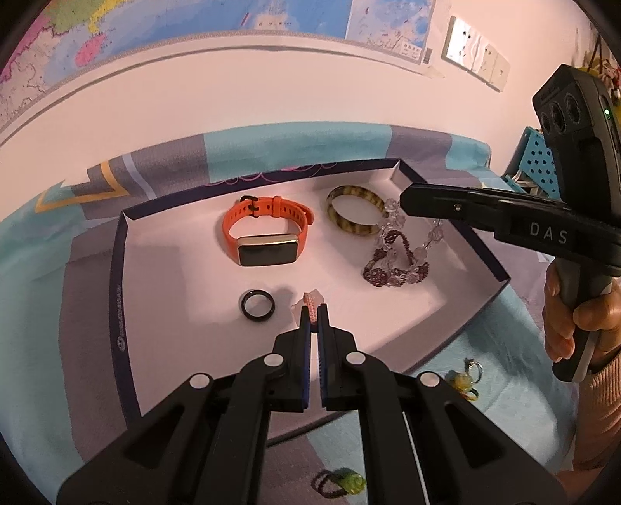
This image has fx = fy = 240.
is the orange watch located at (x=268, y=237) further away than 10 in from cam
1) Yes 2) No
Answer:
2)
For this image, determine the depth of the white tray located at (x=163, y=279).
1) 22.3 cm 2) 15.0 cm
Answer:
2)
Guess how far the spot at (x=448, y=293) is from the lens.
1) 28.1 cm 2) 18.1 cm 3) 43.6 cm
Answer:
2)
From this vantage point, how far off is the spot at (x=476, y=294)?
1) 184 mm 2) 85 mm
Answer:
1)
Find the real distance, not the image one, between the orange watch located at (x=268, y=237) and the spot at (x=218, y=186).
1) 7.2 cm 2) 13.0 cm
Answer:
1)
